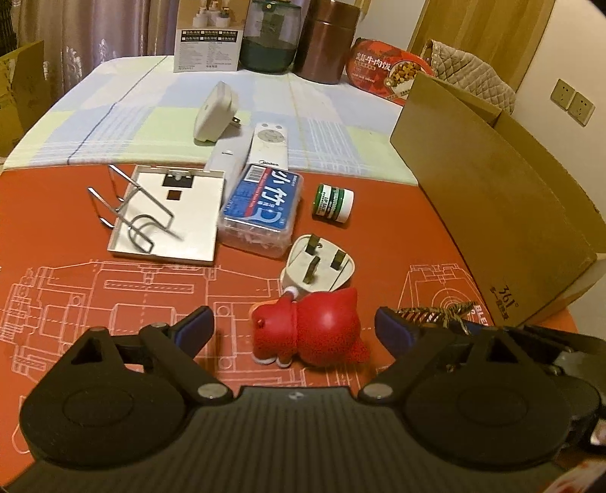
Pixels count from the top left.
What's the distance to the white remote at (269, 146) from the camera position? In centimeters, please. I'd estimate 30.5 centimeters.
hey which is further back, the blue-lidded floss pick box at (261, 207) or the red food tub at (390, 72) The red food tub is the farther one.
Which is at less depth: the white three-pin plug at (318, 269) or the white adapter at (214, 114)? The white three-pin plug is in front.
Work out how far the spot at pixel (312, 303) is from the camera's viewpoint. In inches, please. The camera is 6.4 inches from the spot at pixel (312, 303).
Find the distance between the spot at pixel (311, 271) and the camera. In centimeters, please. 19.0 centimeters from the camera.
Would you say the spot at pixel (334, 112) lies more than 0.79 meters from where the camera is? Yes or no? no
